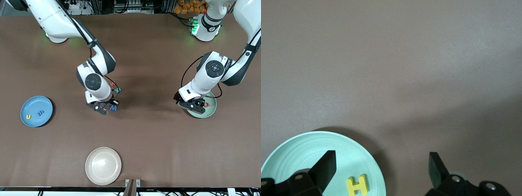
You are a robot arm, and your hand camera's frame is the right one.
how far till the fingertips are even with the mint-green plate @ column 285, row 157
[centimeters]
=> 8.8cm.
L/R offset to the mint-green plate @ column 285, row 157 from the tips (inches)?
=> Left by 6.5in.
